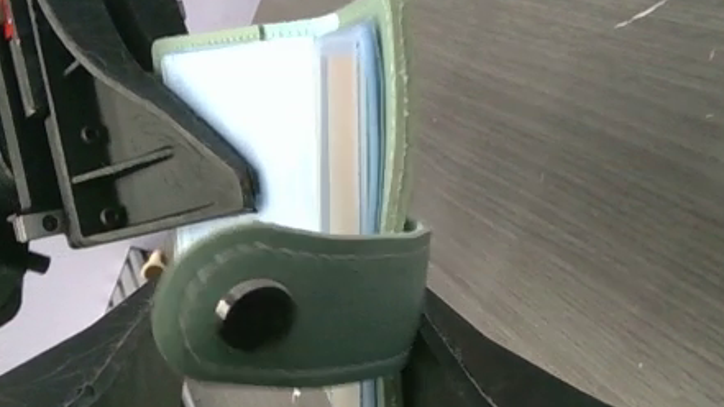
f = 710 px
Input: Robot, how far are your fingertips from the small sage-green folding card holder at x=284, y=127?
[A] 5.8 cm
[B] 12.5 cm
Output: [A] 5.8 cm
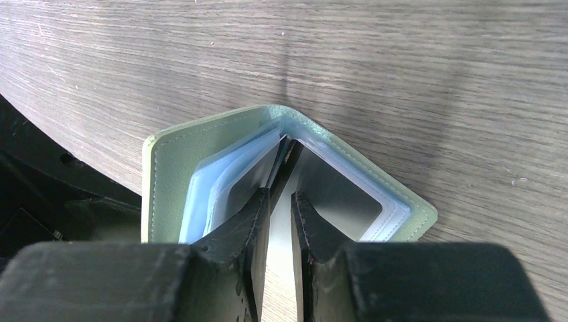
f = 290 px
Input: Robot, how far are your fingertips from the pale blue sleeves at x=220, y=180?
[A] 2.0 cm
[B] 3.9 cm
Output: [B] 3.9 cm
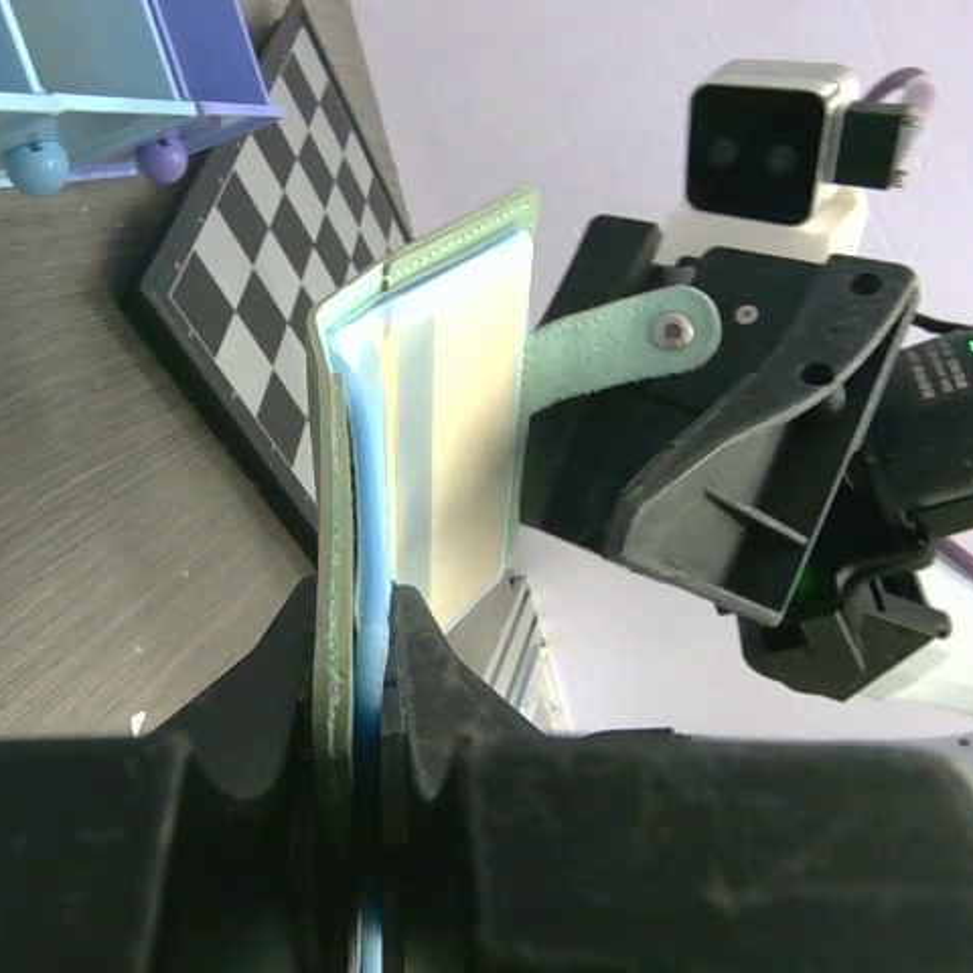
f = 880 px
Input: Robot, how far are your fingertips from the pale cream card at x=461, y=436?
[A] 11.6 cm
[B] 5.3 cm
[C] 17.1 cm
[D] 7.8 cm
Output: [B] 5.3 cm
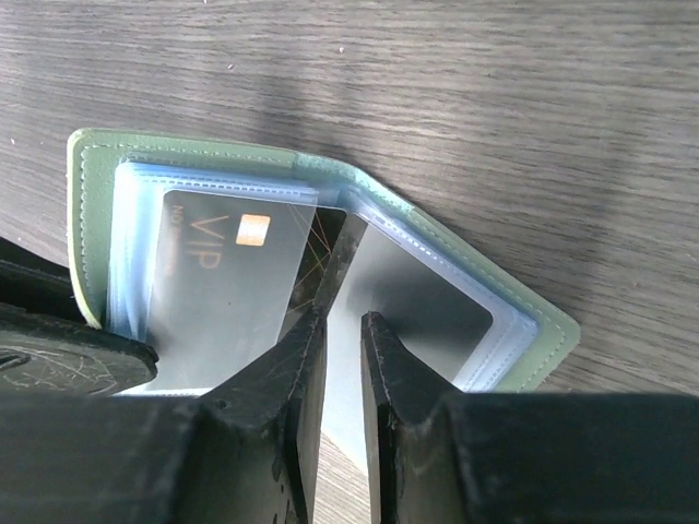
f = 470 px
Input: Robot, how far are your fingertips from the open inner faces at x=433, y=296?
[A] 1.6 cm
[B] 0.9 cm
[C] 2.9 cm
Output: [C] 2.9 cm
